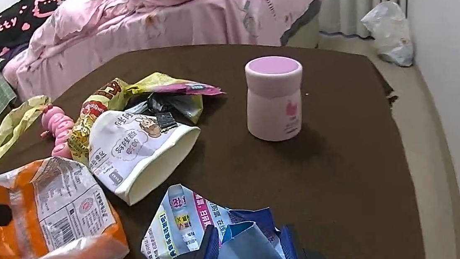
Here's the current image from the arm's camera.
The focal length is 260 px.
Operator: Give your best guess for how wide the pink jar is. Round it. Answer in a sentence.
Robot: To fit around the pink jar, the fingers should spread 5 cm.
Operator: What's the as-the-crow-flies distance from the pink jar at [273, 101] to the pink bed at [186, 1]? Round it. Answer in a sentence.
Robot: The segment joining the pink jar and the pink bed has a length of 48 cm.
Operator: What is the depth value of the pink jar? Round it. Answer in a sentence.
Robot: The estimated depth of the pink jar from the camera is 21 cm.
